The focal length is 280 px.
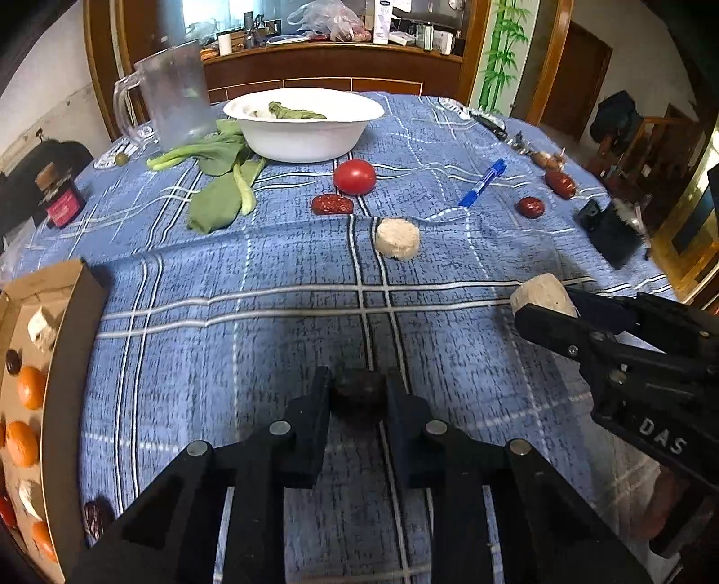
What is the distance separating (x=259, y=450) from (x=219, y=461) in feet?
0.049

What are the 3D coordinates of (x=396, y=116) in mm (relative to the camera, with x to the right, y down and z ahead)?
(51, -252, 311)

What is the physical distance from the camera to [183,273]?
0.159 metres

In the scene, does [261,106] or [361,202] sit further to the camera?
[261,106]

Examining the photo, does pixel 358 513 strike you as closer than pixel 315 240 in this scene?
Yes

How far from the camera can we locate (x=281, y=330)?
0.464 ft

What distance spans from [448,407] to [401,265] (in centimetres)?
9.1

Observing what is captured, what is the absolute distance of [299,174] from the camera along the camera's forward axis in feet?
0.724

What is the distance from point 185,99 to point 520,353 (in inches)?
15.44

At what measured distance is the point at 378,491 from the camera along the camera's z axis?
102mm

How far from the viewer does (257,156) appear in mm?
237

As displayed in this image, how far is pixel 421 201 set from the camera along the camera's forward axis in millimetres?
199

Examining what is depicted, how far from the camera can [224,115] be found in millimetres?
307

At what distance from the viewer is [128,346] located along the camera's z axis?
0.420 ft

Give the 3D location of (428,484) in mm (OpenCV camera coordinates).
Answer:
(20, 52, 65)

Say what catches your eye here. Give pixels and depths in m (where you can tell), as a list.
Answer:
- cardboard box (68, 360)
- small dark fruit (360, 398): 0.107 m
- tomato (354, 176): 0.192 m
- blue cloth (225, 292): 0.152 m

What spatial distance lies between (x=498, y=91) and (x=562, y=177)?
75.1 centimetres

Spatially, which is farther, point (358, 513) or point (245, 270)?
point (245, 270)
